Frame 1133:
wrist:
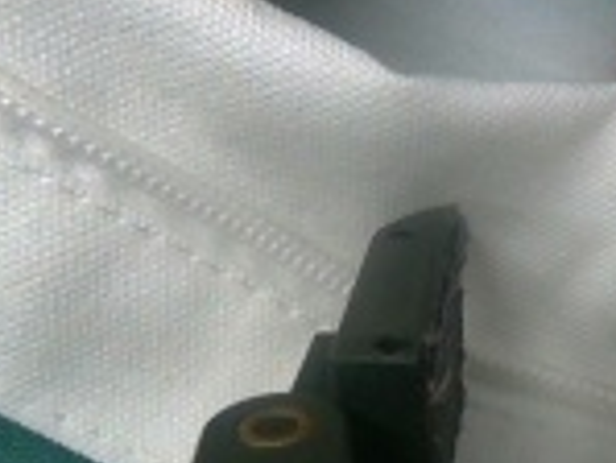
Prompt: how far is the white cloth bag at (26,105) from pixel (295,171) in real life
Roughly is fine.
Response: 30mm

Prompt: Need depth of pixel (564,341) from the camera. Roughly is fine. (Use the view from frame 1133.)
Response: 91mm

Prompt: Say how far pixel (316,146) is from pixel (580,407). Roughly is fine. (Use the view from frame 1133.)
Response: 38mm

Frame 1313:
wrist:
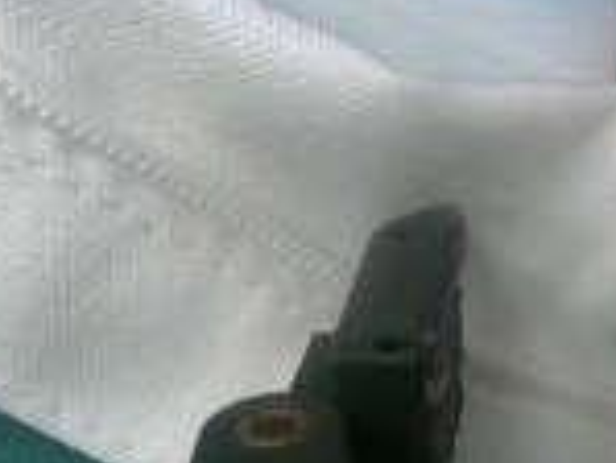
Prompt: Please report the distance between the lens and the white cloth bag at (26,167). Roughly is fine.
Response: 103mm

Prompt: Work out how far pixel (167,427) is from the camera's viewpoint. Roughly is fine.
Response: 103mm

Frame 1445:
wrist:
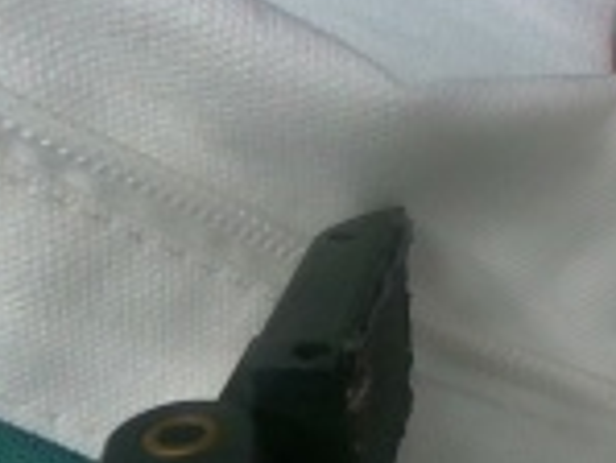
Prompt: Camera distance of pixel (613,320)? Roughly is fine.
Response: 105mm

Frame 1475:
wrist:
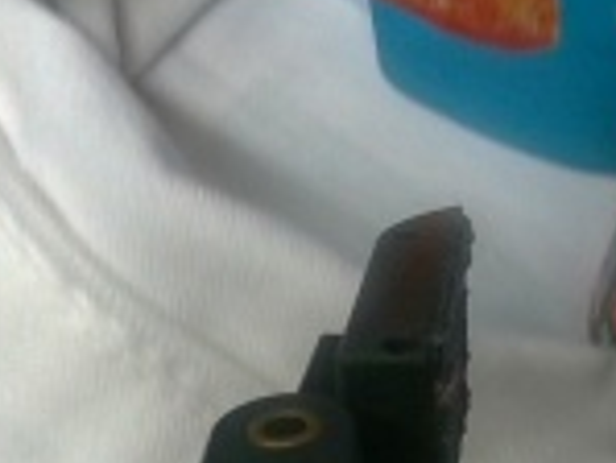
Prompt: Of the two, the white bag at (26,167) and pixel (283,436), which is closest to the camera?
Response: Pixel (283,436)

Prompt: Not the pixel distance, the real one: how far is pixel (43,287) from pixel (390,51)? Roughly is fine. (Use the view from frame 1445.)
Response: 71mm

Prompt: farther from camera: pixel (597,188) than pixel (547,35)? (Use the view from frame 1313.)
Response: No

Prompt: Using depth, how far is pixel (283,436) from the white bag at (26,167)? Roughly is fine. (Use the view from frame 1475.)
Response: 92mm

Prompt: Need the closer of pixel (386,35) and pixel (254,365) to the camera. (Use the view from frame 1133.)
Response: Pixel (254,365)

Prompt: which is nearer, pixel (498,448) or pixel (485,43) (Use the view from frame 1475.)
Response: Pixel (498,448)

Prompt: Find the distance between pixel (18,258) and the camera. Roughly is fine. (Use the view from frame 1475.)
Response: 142mm

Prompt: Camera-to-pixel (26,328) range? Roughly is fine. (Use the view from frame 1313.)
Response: 105mm

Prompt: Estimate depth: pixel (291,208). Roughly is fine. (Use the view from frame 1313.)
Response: 105mm

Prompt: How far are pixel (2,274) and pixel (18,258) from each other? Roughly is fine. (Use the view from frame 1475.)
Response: 3mm

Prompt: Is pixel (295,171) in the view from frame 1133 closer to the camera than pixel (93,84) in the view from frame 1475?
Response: Yes

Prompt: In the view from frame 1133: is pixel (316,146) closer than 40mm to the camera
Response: No

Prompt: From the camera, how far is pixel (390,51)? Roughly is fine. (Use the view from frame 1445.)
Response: 148mm

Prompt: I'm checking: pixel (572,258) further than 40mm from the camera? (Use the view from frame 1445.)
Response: Yes

